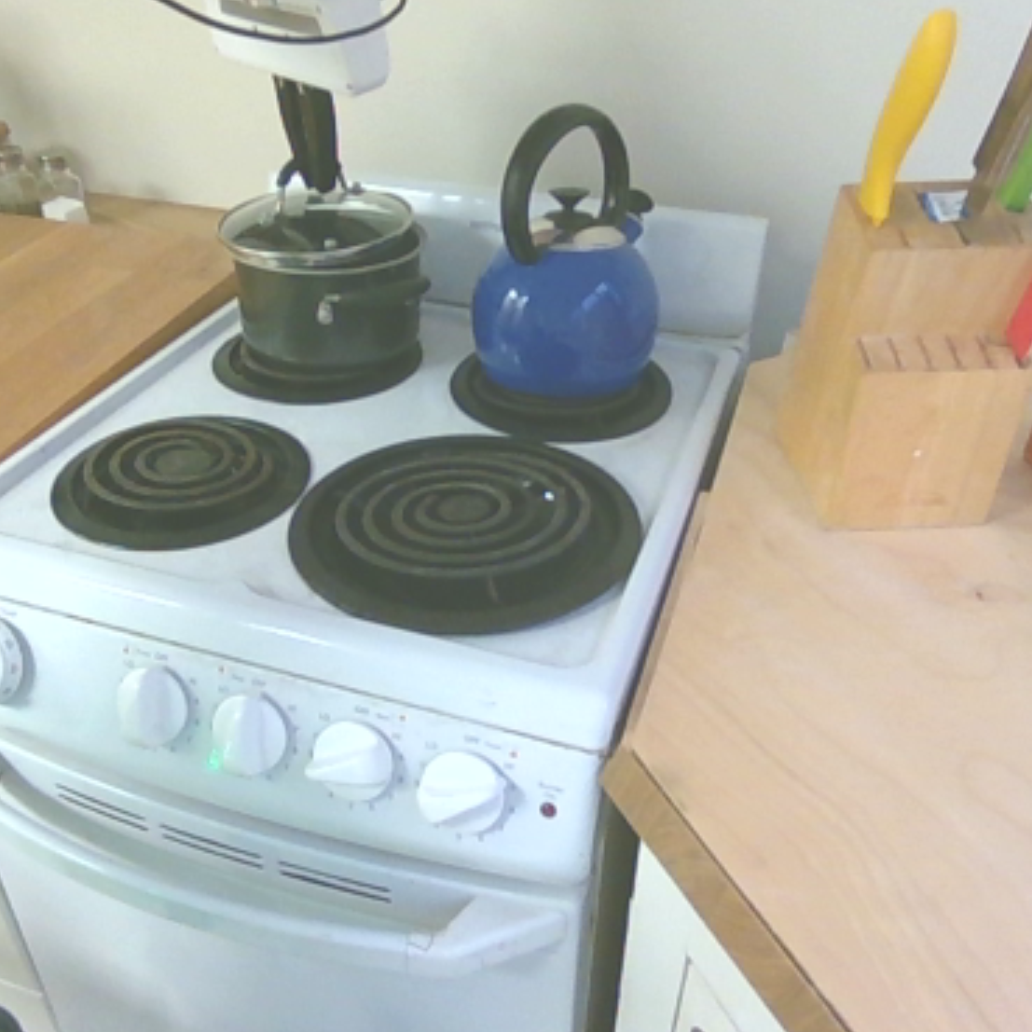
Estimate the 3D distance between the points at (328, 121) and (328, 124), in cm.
0.2
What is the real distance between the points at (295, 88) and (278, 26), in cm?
4.9
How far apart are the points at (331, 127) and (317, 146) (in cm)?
1.9
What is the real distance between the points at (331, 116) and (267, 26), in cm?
8.0
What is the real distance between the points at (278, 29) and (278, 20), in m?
0.006
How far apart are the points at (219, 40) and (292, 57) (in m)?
0.109
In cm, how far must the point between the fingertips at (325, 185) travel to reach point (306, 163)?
2.5
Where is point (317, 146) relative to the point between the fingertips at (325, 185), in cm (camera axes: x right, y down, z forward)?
-0.2, -2.0, -3.7
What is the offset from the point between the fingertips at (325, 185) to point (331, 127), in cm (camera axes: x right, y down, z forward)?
0.9, -3.6, -3.9
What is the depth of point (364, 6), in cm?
76.5
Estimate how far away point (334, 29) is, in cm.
75.8
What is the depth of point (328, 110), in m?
0.866
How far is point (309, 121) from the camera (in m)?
0.864
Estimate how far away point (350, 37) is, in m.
0.764
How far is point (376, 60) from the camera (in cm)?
78.2
